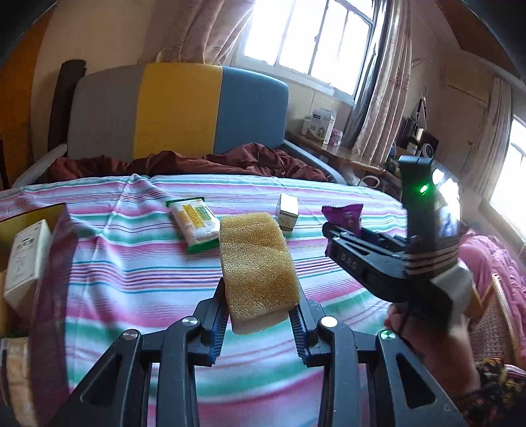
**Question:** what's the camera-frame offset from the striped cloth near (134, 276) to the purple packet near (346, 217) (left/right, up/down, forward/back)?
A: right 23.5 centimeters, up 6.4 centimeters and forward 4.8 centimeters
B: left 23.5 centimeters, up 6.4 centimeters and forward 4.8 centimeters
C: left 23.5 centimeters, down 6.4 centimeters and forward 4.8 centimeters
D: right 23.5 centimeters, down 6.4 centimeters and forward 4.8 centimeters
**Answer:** A: right 23.5 centimeters, up 6.4 centimeters and forward 4.8 centimeters

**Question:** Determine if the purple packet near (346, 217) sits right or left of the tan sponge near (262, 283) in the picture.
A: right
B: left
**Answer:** A: right

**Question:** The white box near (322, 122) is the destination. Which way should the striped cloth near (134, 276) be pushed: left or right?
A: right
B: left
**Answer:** A: right

